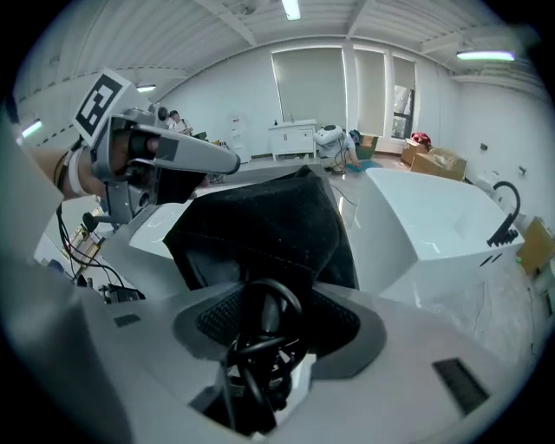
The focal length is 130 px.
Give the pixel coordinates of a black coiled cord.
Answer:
(264, 342)

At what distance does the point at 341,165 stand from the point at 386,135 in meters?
2.193

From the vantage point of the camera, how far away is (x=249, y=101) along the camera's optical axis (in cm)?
247.2

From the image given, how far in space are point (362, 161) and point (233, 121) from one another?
3172mm

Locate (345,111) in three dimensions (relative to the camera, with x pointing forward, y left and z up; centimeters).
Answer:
(234.4, -157.7, 250.3)

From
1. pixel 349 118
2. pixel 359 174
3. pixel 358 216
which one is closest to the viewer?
pixel 358 216

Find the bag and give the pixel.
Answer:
[260,221]

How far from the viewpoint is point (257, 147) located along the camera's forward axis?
127.76 inches

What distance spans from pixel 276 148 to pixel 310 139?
31.65 inches

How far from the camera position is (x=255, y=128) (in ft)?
9.543

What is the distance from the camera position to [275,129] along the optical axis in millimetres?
2557

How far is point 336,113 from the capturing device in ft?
7.924

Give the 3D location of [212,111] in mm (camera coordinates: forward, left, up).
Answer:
(2639, 1736, 2808)

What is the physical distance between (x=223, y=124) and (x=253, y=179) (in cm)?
366.0

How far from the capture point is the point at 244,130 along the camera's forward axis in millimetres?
2929

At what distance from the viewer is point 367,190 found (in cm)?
78.4

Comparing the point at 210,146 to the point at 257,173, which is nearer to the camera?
the point at 210,146

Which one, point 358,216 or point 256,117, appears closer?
point 358,216

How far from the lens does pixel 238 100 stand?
244.8 cm
